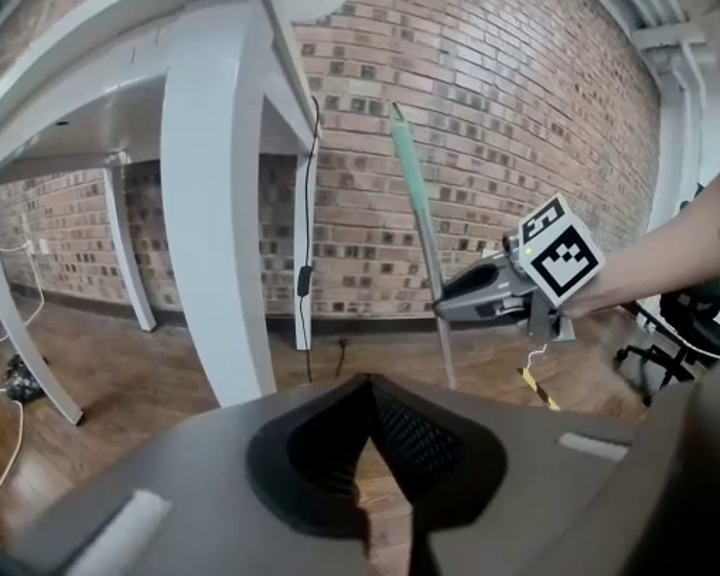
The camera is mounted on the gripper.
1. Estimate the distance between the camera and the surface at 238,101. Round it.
9cm
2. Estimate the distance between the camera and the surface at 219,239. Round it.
12cm
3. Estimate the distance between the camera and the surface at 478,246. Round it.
82cm
